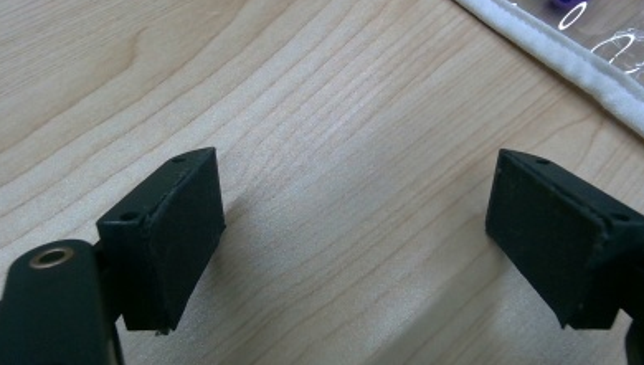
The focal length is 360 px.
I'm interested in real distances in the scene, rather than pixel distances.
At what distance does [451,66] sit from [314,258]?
0.272ft

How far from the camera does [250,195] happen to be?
107mm

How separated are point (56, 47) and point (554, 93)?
177 millimetres

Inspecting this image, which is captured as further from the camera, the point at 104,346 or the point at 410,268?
the point at 410,268

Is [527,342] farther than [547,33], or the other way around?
[547,33]

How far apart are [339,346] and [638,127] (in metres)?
0.113

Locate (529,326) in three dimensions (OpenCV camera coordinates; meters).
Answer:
(0.054, 0.037, 0.091)

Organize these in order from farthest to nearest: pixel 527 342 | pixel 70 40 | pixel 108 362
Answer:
pixel 70 40, pixel 527 342, pixel 108 362

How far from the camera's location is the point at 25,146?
0.377 feet

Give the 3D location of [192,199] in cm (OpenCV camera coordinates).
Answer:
(-2.8, 0.4, 7.8)

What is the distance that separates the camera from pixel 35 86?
12.4 centimetres

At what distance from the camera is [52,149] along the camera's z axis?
11.4 centimetres

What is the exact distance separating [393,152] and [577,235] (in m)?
0.058

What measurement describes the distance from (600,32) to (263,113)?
0.420 ft

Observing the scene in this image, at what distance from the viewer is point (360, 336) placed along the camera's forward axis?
0.298 feet

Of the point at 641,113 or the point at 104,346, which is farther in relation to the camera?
the point at 641,113

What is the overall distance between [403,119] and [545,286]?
0.065m

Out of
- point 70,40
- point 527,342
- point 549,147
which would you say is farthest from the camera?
point 70,40

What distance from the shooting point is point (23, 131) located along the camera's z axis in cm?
11.7

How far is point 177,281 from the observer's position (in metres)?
0.072

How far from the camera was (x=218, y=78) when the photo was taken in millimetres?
125

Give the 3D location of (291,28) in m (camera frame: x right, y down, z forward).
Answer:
(-0.011, -0.057, 0.134)

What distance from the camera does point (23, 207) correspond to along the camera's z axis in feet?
0.349
